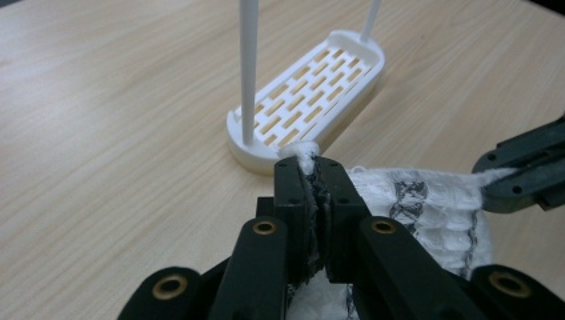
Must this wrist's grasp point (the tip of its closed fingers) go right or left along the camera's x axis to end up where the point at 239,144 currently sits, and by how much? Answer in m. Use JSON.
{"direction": "left", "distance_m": 0.040}

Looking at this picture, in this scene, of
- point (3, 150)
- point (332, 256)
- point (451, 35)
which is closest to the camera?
point (332, 256)

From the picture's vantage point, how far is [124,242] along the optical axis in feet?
0.61

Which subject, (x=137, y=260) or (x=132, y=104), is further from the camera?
(x=132, y=104)

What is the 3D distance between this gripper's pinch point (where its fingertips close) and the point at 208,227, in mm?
107

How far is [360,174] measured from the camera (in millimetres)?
103

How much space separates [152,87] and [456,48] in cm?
31.9

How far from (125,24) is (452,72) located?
0.34 m

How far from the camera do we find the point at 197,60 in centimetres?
27.6

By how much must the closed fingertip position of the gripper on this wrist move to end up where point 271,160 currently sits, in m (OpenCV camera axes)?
(-0.017, -0.007, 0.087)

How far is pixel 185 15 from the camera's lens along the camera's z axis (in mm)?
311

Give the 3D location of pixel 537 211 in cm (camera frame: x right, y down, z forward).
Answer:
(19.6, 3.9, 22.1)

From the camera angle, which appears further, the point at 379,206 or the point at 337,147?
the point at 337,147

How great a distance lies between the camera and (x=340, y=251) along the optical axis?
0.253ft

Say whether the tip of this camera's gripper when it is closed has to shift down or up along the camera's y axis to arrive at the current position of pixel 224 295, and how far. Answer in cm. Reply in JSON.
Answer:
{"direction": "down", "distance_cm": 1.6}

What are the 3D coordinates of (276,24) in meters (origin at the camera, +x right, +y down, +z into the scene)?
(-0.007, -0.148, 0.314)

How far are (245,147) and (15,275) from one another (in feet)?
0.51

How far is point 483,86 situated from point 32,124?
0.41m

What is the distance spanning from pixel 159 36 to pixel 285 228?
29.0cm

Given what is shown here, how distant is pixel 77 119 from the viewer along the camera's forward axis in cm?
23.1

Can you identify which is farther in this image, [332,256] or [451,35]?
[451,35]

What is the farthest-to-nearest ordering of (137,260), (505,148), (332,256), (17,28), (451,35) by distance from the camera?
(451,35) > (17,28) > (137,260) > (505,148) > (332,256)

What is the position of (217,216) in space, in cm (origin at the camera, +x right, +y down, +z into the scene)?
(-4.4, 3.9, 19.9)

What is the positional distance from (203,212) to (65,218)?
0.293ft

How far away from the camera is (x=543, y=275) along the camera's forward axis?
0.641 ft

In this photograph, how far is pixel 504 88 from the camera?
0.29 m

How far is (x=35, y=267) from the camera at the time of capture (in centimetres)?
17.3
